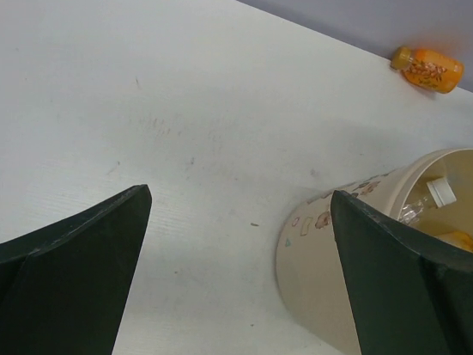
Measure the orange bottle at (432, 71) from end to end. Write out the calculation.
True size ~ 12.2 cm
Edges: (393, 56), (458, 81)
Apparent size = sqrt((458 - 393)**2 + (81 - 56)**2) = 70 px
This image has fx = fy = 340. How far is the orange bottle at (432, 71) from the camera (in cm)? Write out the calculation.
Depth = focal length * true size / apparent size = 340 * 12.2 / 70 = 59.3 cm
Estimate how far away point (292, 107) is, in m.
0.547
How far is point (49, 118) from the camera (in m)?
0.416
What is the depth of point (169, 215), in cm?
44.2
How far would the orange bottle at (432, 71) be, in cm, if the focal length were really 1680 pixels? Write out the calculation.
Depth = focal length * true size / apparent size = 1680 * 12.2 / 70 = 292.8 cm
